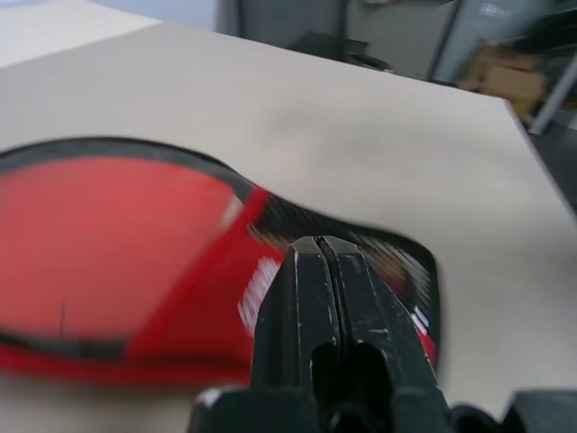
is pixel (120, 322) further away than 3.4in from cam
Yes
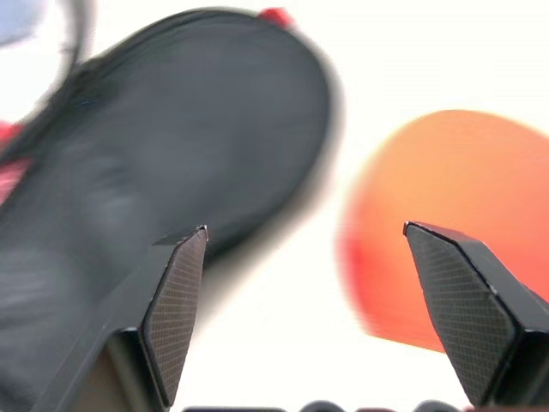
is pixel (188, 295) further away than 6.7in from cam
No
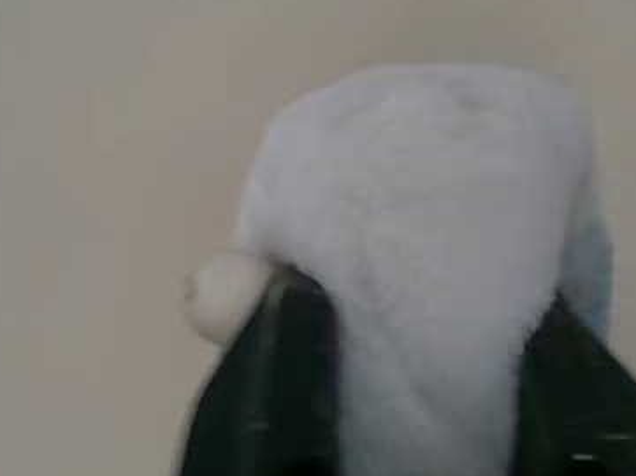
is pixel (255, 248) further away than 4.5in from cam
No
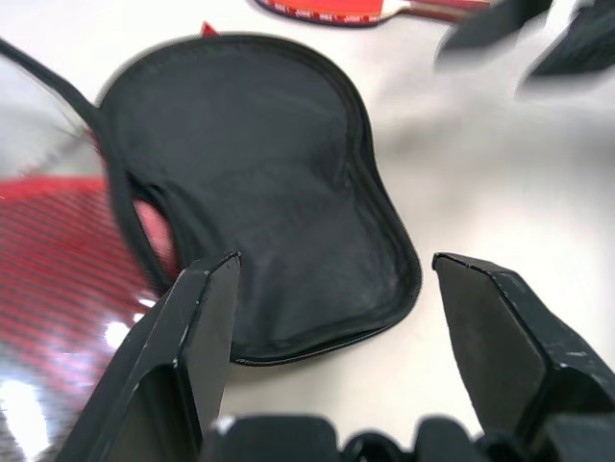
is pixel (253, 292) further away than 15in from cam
No
